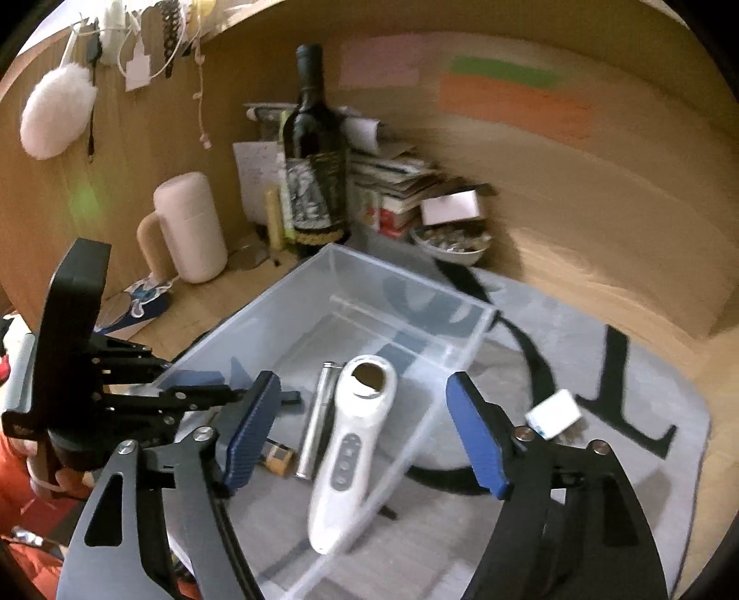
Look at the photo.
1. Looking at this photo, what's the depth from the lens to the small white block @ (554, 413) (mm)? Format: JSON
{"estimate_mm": 179}
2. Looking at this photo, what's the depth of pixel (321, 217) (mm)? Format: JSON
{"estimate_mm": 318}
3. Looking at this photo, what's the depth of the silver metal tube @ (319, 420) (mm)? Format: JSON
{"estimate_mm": 201}
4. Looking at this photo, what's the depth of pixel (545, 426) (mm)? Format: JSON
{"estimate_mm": 180}
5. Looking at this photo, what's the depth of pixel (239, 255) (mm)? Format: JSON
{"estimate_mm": 427}
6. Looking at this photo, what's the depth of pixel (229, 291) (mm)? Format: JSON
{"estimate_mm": 360}
